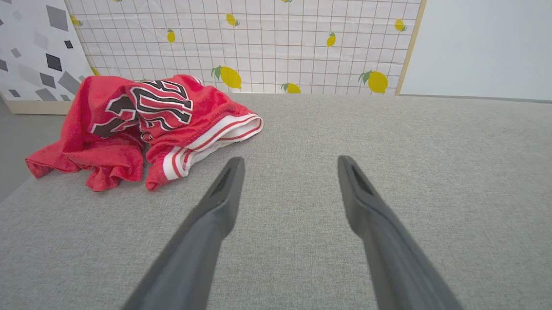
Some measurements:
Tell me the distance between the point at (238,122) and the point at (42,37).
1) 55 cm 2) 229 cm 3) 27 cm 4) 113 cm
4
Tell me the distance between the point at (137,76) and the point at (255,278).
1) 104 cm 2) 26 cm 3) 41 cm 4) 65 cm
1
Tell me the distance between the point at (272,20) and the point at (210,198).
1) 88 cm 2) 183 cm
1
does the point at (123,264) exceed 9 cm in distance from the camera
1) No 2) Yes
2
